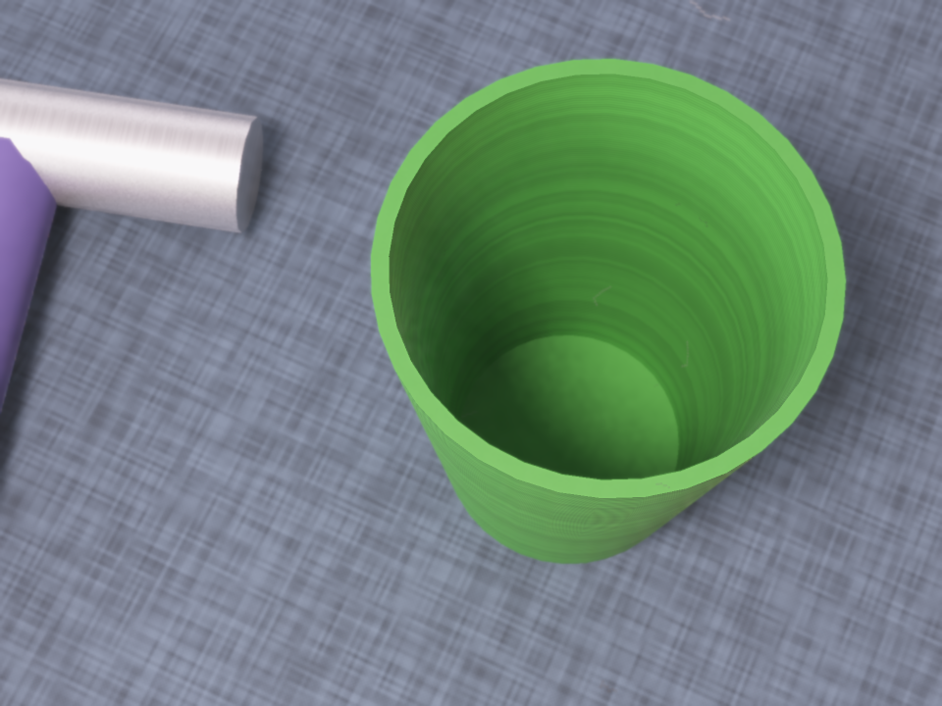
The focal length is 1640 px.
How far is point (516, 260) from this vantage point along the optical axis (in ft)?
1.107

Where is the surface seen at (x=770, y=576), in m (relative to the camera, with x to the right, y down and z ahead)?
(0.066, 0.049, 0.360)

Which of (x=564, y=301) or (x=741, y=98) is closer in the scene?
(x=564, y=301)

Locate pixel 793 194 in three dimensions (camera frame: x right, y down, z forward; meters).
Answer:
(0.055, -0.027, 0.281)

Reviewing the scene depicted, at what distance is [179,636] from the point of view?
1.164ft

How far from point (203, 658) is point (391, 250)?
0.123 meters

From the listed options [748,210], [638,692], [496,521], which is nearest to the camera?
[748,210]

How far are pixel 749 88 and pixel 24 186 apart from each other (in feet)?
0.571

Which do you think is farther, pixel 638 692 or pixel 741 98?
pixel 741 98

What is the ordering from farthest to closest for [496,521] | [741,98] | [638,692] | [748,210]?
[741,98]
[638,692]
[496,521]
[748,210]

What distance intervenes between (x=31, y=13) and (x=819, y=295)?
226mm

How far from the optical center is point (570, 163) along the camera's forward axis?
1.016ft

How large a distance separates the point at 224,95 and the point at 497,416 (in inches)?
4.18

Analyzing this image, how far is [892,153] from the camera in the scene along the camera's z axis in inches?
15.57

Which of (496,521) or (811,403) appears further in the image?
(811,403)

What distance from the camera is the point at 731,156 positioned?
29.2 cm

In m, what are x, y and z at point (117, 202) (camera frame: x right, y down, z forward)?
(-0.080, -0.034, 0.371)

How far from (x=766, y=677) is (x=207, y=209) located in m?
0.161

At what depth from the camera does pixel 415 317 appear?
30.2cm

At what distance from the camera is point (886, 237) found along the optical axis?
388 millimetres

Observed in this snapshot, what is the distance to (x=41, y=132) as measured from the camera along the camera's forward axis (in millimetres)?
366

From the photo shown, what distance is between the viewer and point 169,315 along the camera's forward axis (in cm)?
38.0
